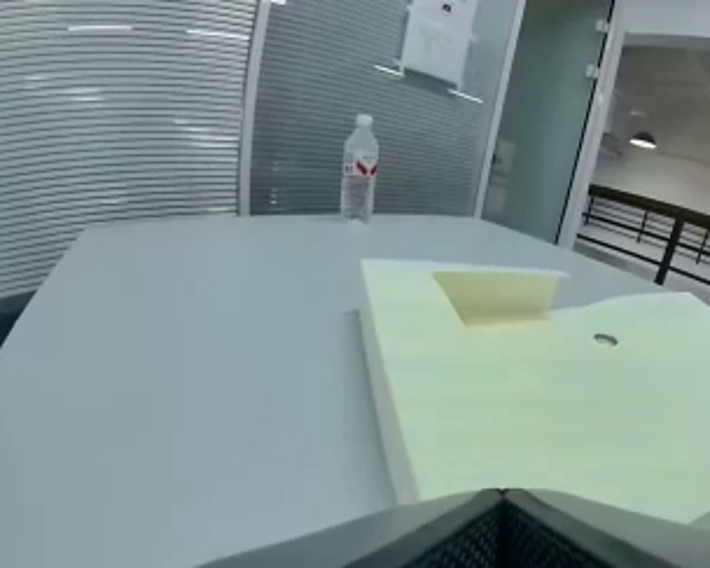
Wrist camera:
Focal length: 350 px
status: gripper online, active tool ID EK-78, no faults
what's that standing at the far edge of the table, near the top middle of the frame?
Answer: It's a clear plastic bottle with a white cap.
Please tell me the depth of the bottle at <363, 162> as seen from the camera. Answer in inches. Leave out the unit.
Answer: 29
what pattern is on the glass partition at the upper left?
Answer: Thin horizontal stripes, like blinds
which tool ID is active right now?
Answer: The active tool ID is EK-78.
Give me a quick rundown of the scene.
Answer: A light grey table fills most of the view, with a clear bottle at the far edge and a pale yellow-green block with a cutout and a small hole on the right. Behind it are striped glass partitions with a paper sheet on one. On the right, past a glass panel, there's a dark railing and a hanging lamp.
